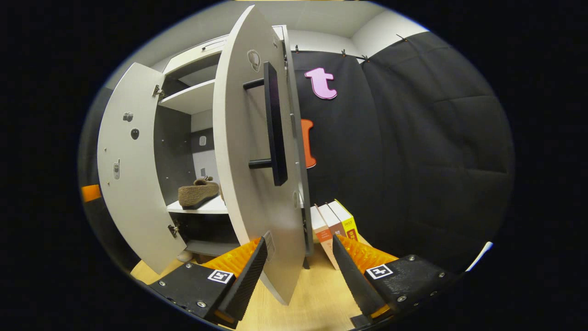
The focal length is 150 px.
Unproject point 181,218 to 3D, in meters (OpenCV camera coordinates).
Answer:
(-0.477, 0.235, 0.446)

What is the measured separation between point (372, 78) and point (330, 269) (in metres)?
1.416

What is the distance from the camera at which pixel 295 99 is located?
1.182 ft

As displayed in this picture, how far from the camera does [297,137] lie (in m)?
0.375

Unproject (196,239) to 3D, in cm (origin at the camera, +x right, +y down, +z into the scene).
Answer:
(-45.7, 36.9, 49.4)

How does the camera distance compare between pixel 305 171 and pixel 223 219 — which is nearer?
pixel 305 171

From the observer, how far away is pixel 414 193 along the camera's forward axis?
673 mm

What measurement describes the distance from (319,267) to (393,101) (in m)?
1.169

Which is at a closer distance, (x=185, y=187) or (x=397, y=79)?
(x=185, y=187)

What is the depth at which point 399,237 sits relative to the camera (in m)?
0.729

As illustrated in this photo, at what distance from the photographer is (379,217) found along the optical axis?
3.001 ft

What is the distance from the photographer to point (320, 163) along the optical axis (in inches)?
35.76

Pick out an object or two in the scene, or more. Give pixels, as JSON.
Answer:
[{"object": "dark bar handle", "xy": [274, 124]}]

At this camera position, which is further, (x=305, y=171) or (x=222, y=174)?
(x=305, y=171)

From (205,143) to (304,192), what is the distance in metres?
0.561

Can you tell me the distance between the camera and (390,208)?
83.2 cm

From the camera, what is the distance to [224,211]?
388 mm

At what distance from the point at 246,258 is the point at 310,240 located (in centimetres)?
37.3
